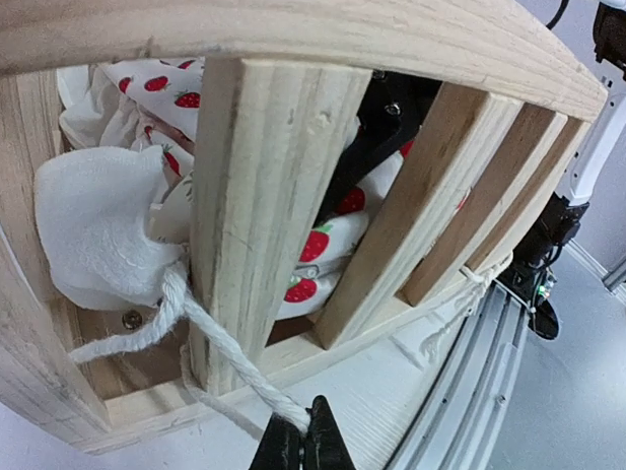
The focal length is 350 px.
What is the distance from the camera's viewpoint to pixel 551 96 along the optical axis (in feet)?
0.342

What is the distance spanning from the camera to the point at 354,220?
135mm

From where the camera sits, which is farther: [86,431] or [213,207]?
[86,431]

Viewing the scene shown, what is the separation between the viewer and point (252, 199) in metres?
0.064

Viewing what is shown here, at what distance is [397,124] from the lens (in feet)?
0.447

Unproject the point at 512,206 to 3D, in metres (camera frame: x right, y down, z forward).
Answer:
(0.146, -0.021, 0.224)

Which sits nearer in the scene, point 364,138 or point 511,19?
point 511,19

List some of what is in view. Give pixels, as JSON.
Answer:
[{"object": "white tie string", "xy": [218, 340]}]

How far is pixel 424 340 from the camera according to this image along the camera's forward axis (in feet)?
1.165

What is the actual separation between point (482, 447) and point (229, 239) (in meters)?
0.342

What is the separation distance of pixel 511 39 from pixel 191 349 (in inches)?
5.49

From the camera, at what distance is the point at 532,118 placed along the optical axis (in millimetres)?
132

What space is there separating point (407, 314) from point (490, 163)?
0.372 ft

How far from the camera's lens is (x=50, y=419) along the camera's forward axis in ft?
0.273

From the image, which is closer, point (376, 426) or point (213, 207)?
point (213, 207)

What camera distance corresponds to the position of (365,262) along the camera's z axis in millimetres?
141

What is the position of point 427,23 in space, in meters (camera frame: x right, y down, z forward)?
(0.021, -0.039, 0.053)

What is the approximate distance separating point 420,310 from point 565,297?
1.377 ft
